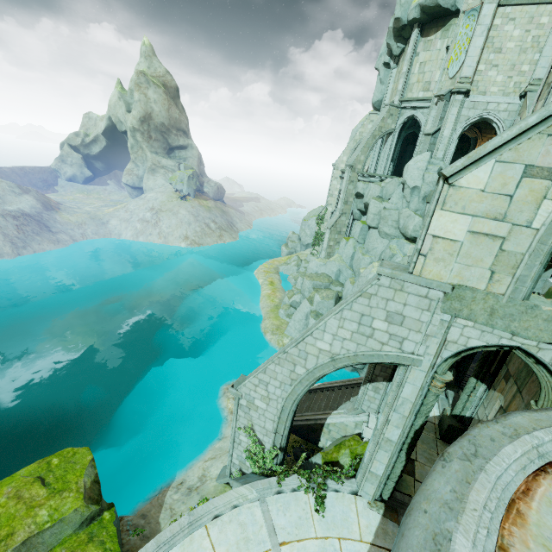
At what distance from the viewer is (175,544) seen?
7324 mm

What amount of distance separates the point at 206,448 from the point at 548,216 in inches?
668

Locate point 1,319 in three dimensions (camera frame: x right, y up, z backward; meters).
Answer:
(-28.10, -4.46, -28.23)

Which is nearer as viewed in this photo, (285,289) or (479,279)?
(479,279)

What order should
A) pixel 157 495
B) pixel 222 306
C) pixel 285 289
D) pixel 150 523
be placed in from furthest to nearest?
pixel 285 289 > pixel 222 306 > pixel 157 495 > pixel 150 523

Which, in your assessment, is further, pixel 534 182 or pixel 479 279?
pixel 479 279

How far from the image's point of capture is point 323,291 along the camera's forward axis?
81.0 feet

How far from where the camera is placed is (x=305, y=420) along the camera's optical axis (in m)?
14.2

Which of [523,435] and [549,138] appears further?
[549,138]

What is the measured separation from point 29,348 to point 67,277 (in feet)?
32.6

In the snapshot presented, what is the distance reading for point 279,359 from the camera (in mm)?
8922

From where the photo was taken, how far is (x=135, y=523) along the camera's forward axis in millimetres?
11031

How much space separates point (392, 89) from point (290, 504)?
120 feet

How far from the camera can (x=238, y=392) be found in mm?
10133

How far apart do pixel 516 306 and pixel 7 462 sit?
2927cm

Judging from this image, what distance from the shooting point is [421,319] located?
22.0 feet

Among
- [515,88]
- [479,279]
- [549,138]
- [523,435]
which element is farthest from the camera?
[515,88]

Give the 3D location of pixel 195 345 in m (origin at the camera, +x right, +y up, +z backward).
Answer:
(-8.04, -6.92, -27.52)

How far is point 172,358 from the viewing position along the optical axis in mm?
22000

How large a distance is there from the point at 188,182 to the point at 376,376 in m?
50.9

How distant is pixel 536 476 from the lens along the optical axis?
6.40 ft

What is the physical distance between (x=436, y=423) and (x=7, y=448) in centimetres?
2786

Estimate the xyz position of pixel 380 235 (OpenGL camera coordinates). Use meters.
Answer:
(9.50, 3.64, -25.03)
